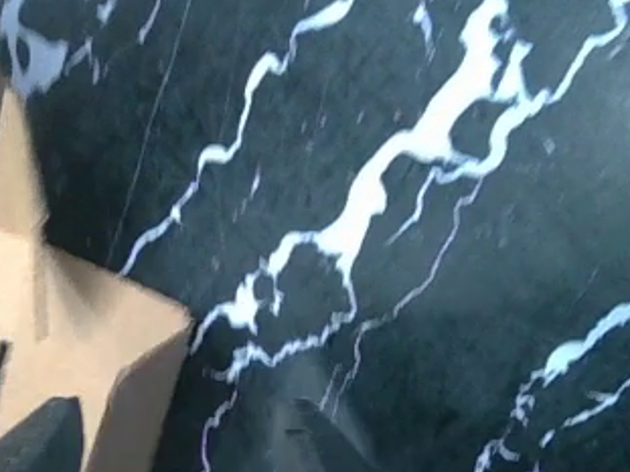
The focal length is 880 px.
Need depth of pixel 315,466 from the camera.
Approx. 105 mm.
Quick one: pixel 592,199 or pixel 154,134, which is farther out from the camera?
Pixel 154,134.
How far off is pixel 124,282 from pixel 556,286?
Approx. 101 mm.
How much extra depth does pixel 213,464 have over pixel 556,286?
Approx. 31 mm.
What's the length of the vector from pixel 80,375 to pixel 592,199?
Approx. 128 mm.
the depth at pixel 124,282?
Approx. 214 mm.
Camera-to-pixel 80,375 range?
Approx. 218 mm.
